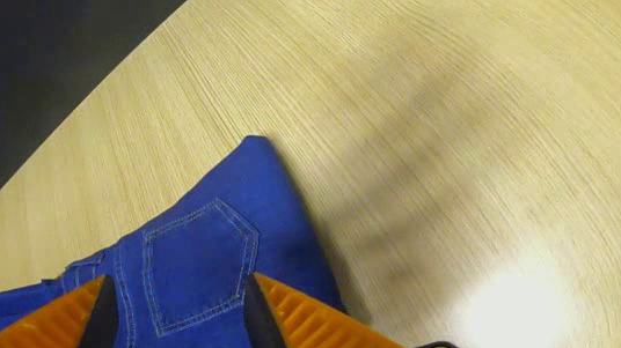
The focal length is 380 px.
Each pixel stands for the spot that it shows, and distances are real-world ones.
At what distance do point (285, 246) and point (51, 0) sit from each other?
0.365 meters

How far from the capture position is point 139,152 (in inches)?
15.58

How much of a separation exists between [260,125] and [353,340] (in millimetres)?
265

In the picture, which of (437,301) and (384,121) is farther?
(384,121)

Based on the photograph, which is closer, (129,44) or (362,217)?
(362,217)

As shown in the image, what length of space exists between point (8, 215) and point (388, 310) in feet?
2.017

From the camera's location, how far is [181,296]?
0.838 feet

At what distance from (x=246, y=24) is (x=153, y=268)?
306 millimetres

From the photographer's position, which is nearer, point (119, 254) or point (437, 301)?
point (437, 301)

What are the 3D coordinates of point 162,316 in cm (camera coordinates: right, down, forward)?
(-10.4, 13.1, 25.6)

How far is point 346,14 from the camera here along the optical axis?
0.335m

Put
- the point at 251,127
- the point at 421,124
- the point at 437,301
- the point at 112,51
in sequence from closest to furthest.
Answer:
the point at 437,301, the point at 421,124, the point at 251,127, the point at 112,51

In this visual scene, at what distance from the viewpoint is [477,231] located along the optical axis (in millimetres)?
243

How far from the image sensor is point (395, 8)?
31.6 centimetres

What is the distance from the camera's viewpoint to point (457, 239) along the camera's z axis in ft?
0.811

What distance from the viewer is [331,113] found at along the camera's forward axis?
1.027 ft

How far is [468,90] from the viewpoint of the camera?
271mm

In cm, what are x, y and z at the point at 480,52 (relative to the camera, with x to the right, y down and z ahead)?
(15.2, -10.2, 27.4)

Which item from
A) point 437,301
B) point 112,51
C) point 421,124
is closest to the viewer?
point 437,301

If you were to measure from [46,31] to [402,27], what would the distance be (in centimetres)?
38.5

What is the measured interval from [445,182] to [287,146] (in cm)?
13.9

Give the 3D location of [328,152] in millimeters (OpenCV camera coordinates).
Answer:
(15, -20, 304)

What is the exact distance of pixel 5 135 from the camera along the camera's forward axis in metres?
0.403
